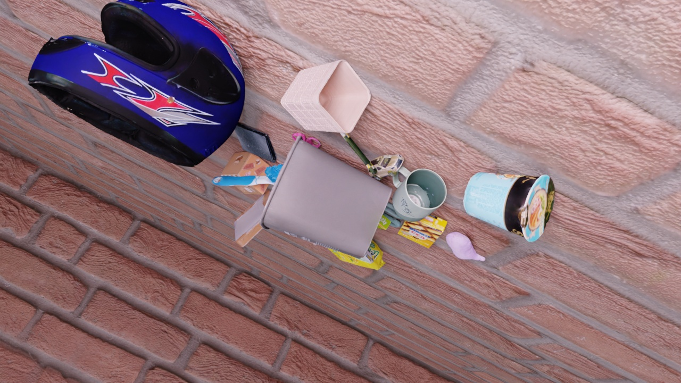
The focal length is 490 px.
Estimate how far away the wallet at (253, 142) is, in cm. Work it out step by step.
Edge pixels: (238, 123), (275, 162)
Actual size ~ 13.2 cm
Size in the image = sqrt((275 - 238)**2 + (162 - 123)**2) = 54 px
Depth = focal length * actual size / size in the image = 490 * 13.2 / 54 = 119.8 cm
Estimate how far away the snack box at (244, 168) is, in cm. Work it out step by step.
Edge pixels: (227, 162), (267, 186)
Actual size ~ 12.6 cm
Size in the image = sqrt((267 - 227)**2 + (186 - 162)**2) = 47 px
Depth = focal length * actual size / size in the image = 490 * 12.6 / 47 = 131.4 cm
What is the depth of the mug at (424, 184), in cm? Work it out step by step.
Edge pixels: (393, 195), (446, 195)
Actual size ~ 10.7 cm
Size in the image = 446 - 393 = 53 px
Depth = focal length * actual size / size in the image = 490 * 10.7 / 53 = 98.9 cm
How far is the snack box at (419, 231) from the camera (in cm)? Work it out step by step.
Edge pixels: (404, 221), (438, 237)
Actual size ~ 9.1 cm
Size in the image = sqrt((438 - 404)**2 + (237 - 221)**2) = 38 px
Depth = focal length * actual size / size in the image = 490 * 9.1 / 38 = 117.3 cm
